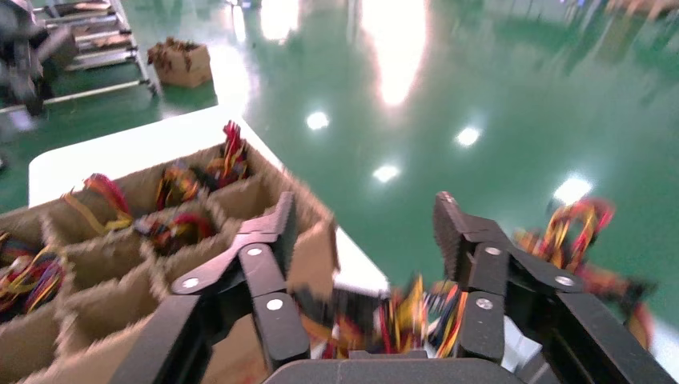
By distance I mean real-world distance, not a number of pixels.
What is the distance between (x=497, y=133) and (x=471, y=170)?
56.6 centimetres

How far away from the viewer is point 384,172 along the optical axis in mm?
2276

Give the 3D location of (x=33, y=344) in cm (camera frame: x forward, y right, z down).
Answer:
(36.3, -32.4, 15.6)

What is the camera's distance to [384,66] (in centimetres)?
347.6

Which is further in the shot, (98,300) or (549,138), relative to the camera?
(549,138)

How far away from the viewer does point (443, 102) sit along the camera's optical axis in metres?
2.96

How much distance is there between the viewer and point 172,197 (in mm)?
509

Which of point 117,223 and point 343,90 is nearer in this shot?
point 117,223

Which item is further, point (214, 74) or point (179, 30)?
point (179, 30)

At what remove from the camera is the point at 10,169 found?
2.19m

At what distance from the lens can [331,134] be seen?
2.57 m

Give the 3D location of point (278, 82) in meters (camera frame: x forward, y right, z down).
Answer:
(3.171, -0.585, -1.037)

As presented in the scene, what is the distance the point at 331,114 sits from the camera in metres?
2.79

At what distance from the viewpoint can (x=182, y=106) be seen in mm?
2818

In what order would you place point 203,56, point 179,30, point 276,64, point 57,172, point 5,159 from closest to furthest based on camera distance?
point 57,172
point 5,159
point 203,56
point 276,64
point 179,30

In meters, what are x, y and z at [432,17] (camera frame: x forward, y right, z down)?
(4.679, 1.216, -2.412)

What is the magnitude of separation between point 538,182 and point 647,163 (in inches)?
34.40

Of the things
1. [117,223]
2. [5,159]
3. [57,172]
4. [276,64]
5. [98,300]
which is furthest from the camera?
[276,64]

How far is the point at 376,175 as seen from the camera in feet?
7.37

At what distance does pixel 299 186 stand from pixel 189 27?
15.202ft

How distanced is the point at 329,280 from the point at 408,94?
2.86 metres

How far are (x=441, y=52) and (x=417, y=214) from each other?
8.269 ft

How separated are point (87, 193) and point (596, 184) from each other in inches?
104.27
